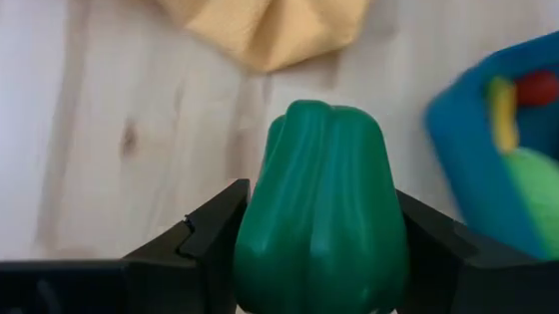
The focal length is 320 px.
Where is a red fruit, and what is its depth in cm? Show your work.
Pixel: (538, 86)
Edge pixels: (537, 71), (540, 105)
Span in the image = sqrt((540 - 537)^2 + (105 - 71)^2) = 34 px
Real span ≈ 2.3 cm
Depth = focal length * real span / span in the image = 320 * 2.3 / 34 = 21.6 cm
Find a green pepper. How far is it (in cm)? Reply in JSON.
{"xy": [320, 257], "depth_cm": 6.5}
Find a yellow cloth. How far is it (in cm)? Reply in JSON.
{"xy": [274, 6], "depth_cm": 20.8}
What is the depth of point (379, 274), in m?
0.064
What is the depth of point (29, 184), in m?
0.216
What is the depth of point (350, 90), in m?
0.231
